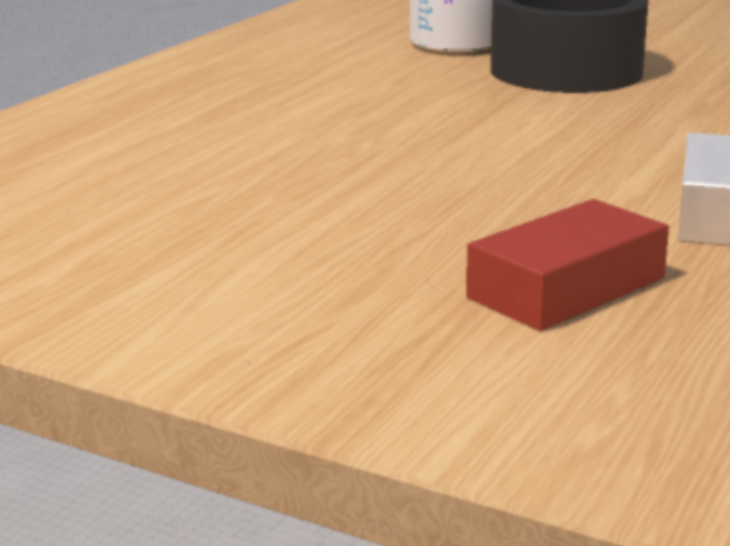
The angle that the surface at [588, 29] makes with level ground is 90 deg.
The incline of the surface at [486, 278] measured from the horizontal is 90 deg.
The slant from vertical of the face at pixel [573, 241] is 90 deg.
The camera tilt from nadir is 66 deg.
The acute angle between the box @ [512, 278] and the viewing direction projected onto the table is 50 deg.
